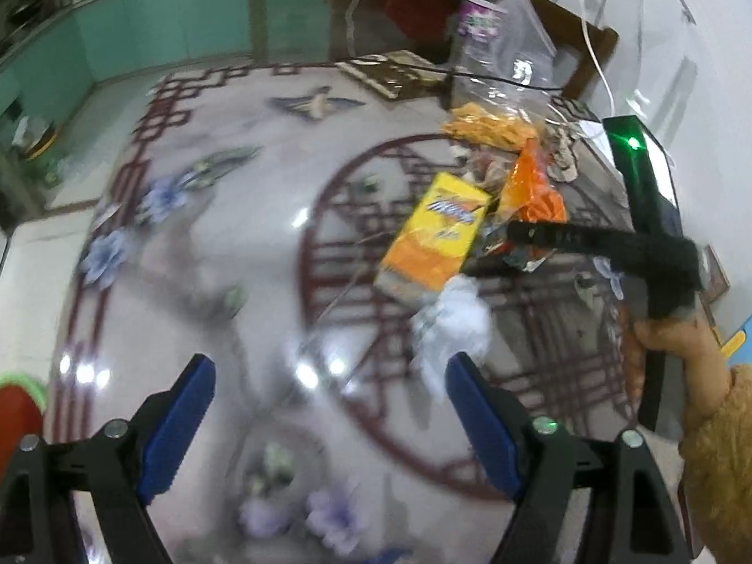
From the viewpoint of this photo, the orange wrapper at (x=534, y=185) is 27.8 centimeters away.
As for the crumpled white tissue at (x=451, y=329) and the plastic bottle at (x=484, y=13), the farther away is the plastic bottle.
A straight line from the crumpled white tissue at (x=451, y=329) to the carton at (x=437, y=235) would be 8.8 centimeters long.
